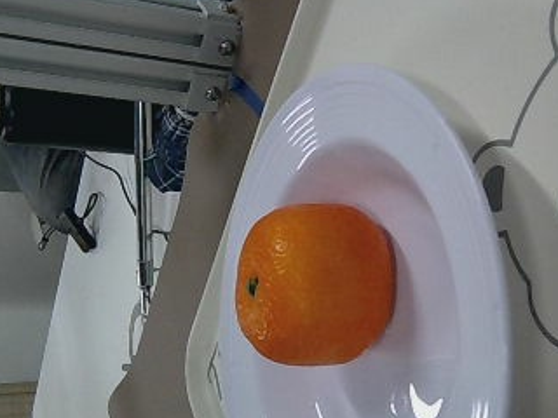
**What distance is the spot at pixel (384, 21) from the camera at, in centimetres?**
36.4 cm

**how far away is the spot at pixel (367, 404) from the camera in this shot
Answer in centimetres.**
36.1 cm

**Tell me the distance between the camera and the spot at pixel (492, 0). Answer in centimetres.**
29.7 cm

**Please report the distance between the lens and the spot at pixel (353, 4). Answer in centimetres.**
39.0 cm

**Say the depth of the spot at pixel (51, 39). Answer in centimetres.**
47.3 cm

